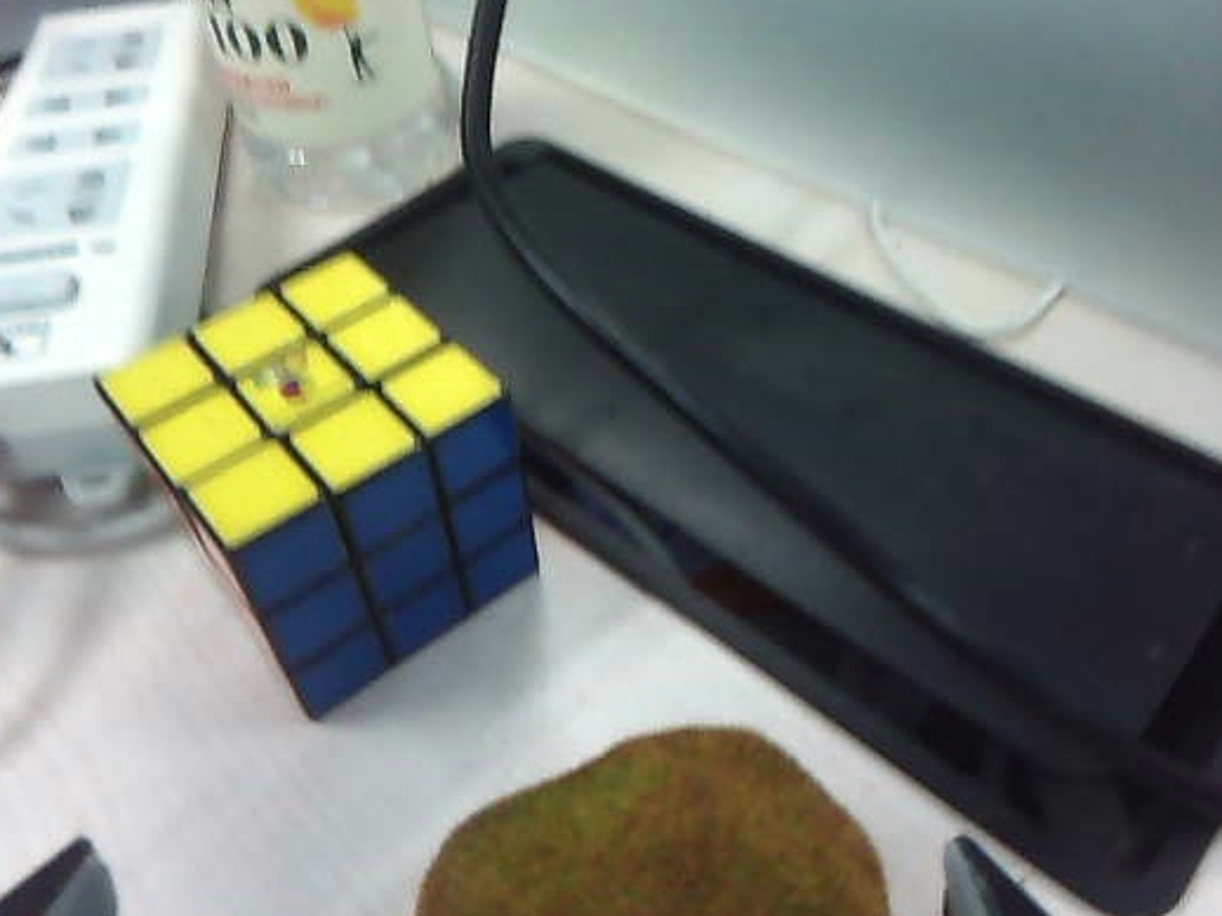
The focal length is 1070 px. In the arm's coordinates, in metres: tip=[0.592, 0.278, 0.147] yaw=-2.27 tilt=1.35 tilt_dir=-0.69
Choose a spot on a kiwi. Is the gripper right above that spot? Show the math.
Kiwi: at (658, 874)
Going straight down, the gripper lands: below the image
Offset right in the image ≈ 0.011 m
Offset up in the image ≈ 0.017 m
Image right, in the arm's axes = (cos(yaw), sin(yaw)) = (cos(-2.27), sin(-2.27)) = (-0.644, -0.765)
Image up, in the arm's axes = (-sin(yaw), cos(yaw)) = (0.765, -0.644)
Move = offset right * image right + offset up * image up = 0.011 * (-0.644, -0.765) + 0.017 * (0.765, -0.644) = (0.006, -0.019) m
Target = tip + move = (0.592, 0.278) + (0.006, -0.019) = (0.598, 0.259) m
Distance to move = sqrt(0.006^2 + (-0.019)^2) = 0.01992 m
Lined up (within 0.02 m)? 0.01992 < 0.02, so yes
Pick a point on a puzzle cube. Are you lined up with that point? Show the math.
Puzzle cube: at (330, 474)
Going straight down, the gripper lands: below the image
Offset right in the image ≈ -0.044 m
Offset up in the image ≈ 0.082 m
Image right, in the arm's axes = (cos(yaw), sin(yaw)) = (cos(-2.27), sin(-2.27)) = (-0.644, -0.765)
Image up, in the arm's axes = (-sin(yaw), cos(yaw)) = (0.765, -0.644)
Move = offset right * image right + offset up * image up = -0.044 * (-0.644, -0.765) + 0.082 * (0.765, -0.644) = (0.091, -0.019) m
Target = tip + move = (0.592, 0.278) + (0.091, -0.019) = (0.683, 0.259) m
Distance to move = sqrt(0.091^2 + (-0.019)^2) = 0.093 m
Lined up (within 0.02 m)? 0.093 >= 0.02, so no
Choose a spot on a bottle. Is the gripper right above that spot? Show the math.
Bottle: at (316, 15)
Going straight down, the gripper lands: below the image
Offset right in the image ≈ -0.080 m
Offset up in the image ≈ 0.238 m
Image right, in the arm's axes = (cos(yaw), sin(yaw)) = (cos(-2.27), sin(-2.27)) = (-0.644, -0.765)
Image up, in the arm's axes = (-sin(yaw), cos(yaw)) = (0.765, -0.644)
Move = offset right * image right + offset up * image up = -0.080 * (-0.644, -0.765) + 0.238 * (0.765, -0.644) = (0.234, -0.092) m
Target = tip + move = (0.592, 0.278) + (0.234, -0.092) = (0.826, 0.186) m
Distance to move = sqrt(0.234^2 + (-0.092)^2) = 0.251 m
Lined up (within 0.02 m)? 0.251 >= 0.02, so no
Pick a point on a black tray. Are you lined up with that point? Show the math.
Black tray: at (893, 486)
Going straight down, the gripper lands: below the image
Offset right in the image ≈ 0.063 m
Offset up in the image ≈ 0.122 m
Image right, in the arm's axes = (cos(yaw), sin(yaw)) = (cos(-2.27), sin(-2.27)) = (-0.644, -0.765)
Image up, in the arm's axes = (-sin(yaw), cos(yaw)) = (0.765, -0.644)
Move = offset right * image right + offset up * image up = 0.063 * (-0.644, -0.765) + 0.122 * (0.765, -0.644) = (0.053, -0.127) m
Target = tip + move = (0.592, 0.278) + (0.053, -0.127) = (0.645, 0.151) m
Distance to move = sqrt(0.053^2 + (-0.127)^2) = 0.138 m
Lined up (within 0.02 m)? 0.138 >= 0.02, so no
